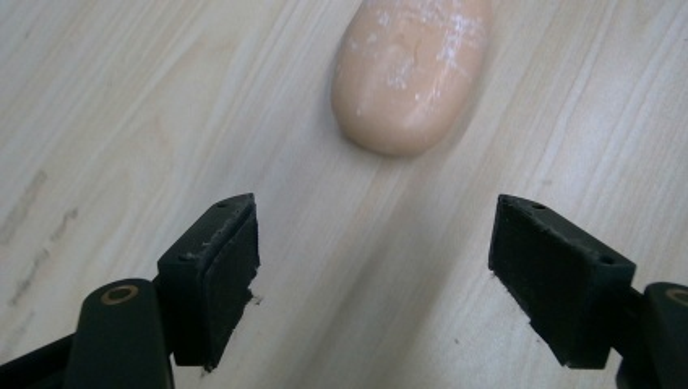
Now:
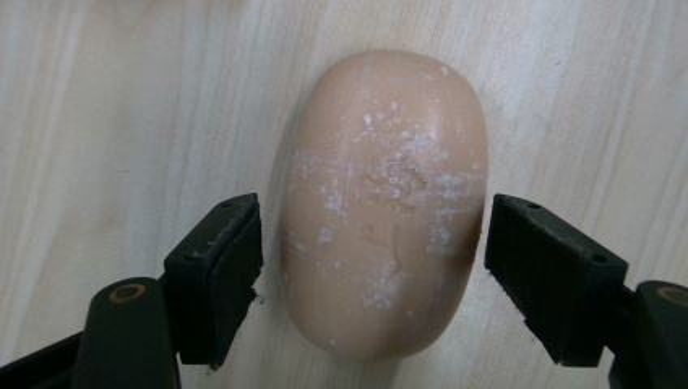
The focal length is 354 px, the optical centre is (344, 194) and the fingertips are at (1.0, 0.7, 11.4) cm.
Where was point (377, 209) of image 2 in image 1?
[408, 27]
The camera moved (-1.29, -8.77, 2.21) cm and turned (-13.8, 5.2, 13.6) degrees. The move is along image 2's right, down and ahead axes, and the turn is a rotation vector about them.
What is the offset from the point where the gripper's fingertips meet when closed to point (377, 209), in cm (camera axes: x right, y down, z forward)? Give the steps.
Same point in image 1: (408, 27)
Lens distortion: small
Corrected for the turn = (408, 27) rotated by (13.8, -5.2, -13.6) degrees = (325, -99)
Shift in y = -99 - 209 = -308 px
Pixels from centre = -99 - 194 = -293 px
Depth = (focal length * move down - pixels from centre * move ahead) / shift = (354 * (-8.77) - (-293) * 2.21) / (-308) = (-3104.58 - (-647.53)) / (-308) = -2457.05 / (-308) = 8.0 cm
Right of the camera = (x - centre x) * depth / focal length = (377 - 344) * 8.0 / 354 = 0.7 cm
Down from the camera = (y - centre y) * depth / focal length = (209 - 194) * 8.0 / 354 = 0.3 cm
From the fingertips = (right, down, depth) - fingertips = (0.7, 0.3, 8.0) - (1.0, 0.7, 11.4) = (-0.3, -0.4, -3.4) cm
Between the fingers? maybe
